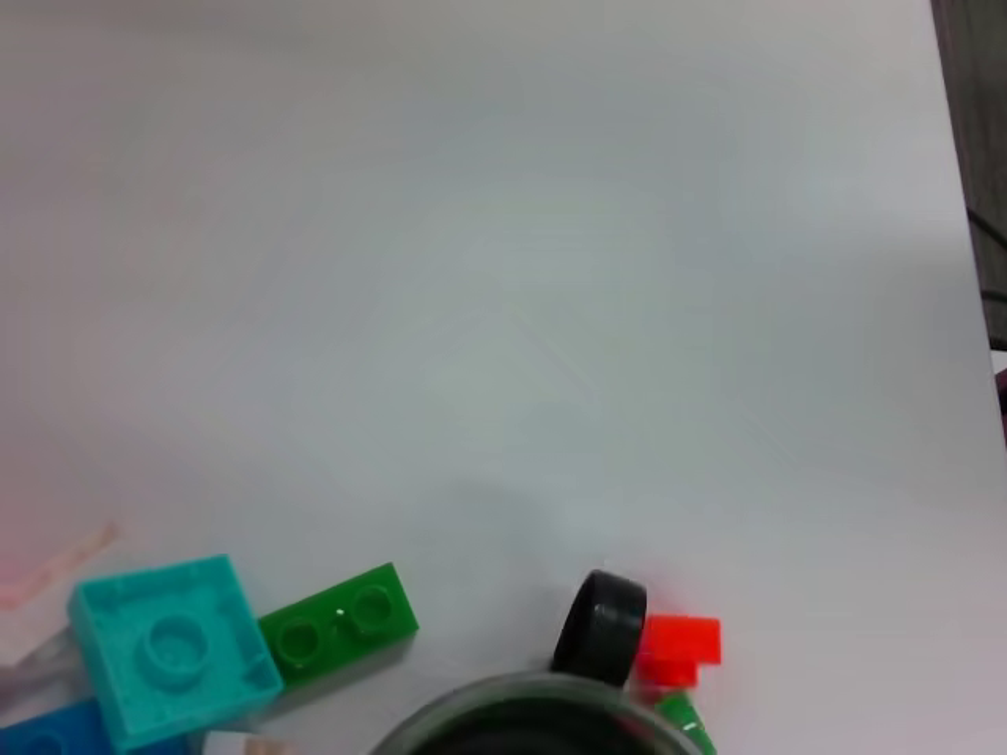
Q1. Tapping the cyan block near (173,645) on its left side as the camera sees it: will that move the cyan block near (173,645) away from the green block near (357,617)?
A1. No.

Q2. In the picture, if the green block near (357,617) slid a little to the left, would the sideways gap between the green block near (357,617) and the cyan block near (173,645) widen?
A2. No.

